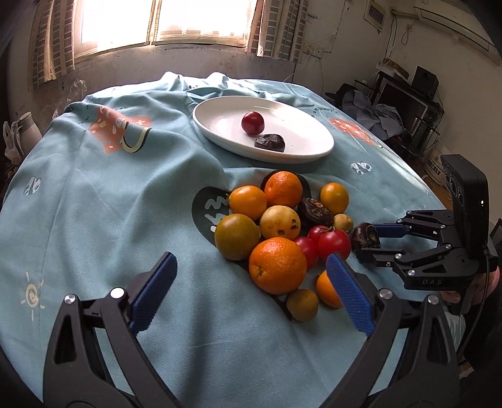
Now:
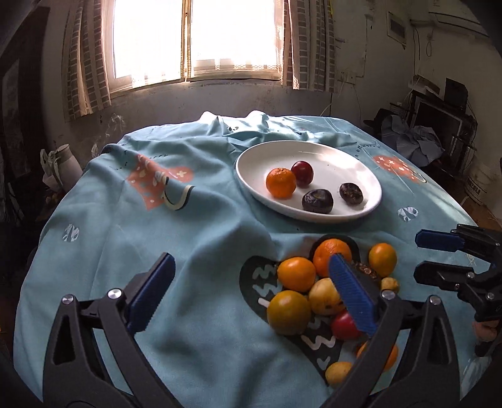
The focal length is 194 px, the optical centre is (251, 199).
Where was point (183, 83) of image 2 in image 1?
[147, 46]
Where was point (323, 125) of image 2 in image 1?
[283, 89]
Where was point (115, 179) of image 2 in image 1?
[77, 130]
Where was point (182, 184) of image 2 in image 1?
[140, 127]
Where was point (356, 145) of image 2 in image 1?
[313, 107]
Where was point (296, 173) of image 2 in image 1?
[250, 121]
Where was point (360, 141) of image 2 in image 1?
[318, 105]
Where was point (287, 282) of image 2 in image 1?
[238, 208]
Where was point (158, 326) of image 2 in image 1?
[112, 260]
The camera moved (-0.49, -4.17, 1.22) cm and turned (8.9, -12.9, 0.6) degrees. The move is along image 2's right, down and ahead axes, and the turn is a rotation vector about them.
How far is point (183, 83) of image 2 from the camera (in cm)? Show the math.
Same point in image 1: (147, 46)
Lens distortion: too large to triangulate
Estimated depth ~ 88.1 cm
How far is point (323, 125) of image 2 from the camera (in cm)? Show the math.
Same point in image 1: (283, 89)
Lens distortion: too large to triangulate
Estimated depth ~ 61.2 cm
